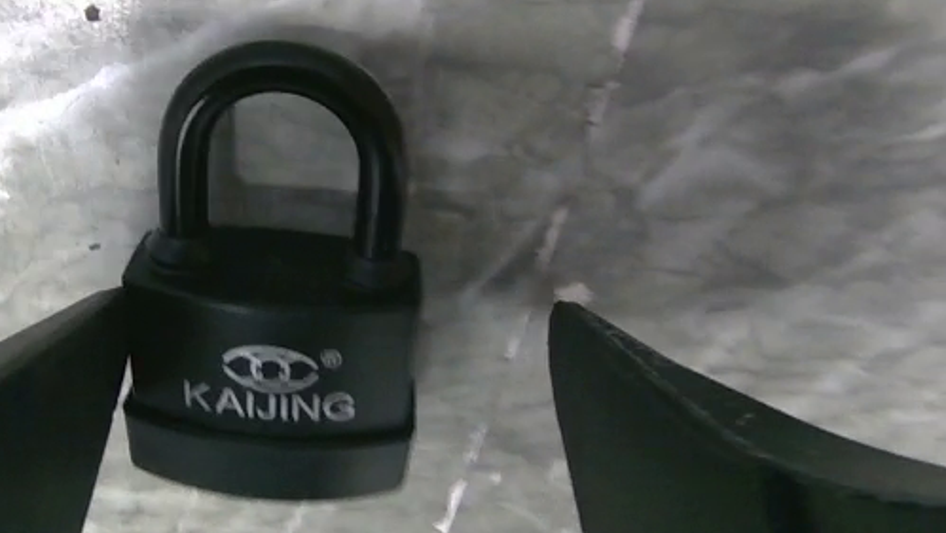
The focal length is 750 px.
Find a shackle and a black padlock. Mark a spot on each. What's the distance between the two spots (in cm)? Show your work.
Shackle: pixel (268, 67), depth: about 11.9 cm
Black padlock: pixel (272, 334), depth: about 12.8 cm
Difference in the image plane: about 4.4 cm
Depth difference = 12.8 - 11.9 = 0.9 cm
Straight-line distance = sqrt(difference in the image plane^2 + depth difference^2) = sqrt(4.4^2 + 0.9^2) = 4.5 cm
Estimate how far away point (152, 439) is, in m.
0.138
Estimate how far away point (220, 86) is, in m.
0.121
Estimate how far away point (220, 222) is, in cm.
14.6
